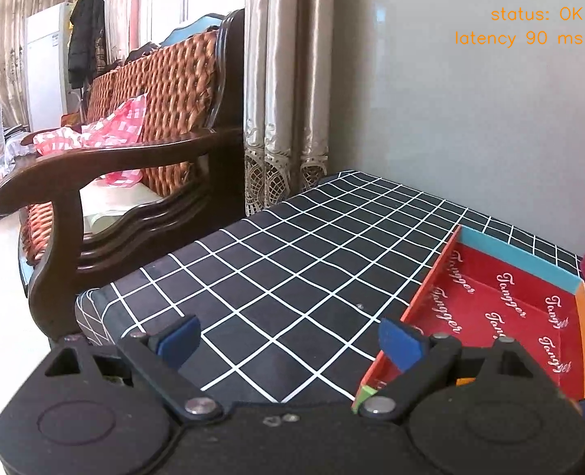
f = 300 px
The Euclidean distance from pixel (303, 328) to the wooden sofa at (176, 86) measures 78 centimetres.
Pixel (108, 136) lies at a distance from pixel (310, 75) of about 76 centimetres.
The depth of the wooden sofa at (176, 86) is 74 centimetres.
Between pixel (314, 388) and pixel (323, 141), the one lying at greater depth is pixel (323, 141).
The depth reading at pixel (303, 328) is 24 centimetres.
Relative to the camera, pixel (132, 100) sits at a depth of 89 centimetres.
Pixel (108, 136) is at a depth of 88 centimetres.
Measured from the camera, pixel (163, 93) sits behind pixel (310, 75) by 25 centimetres.
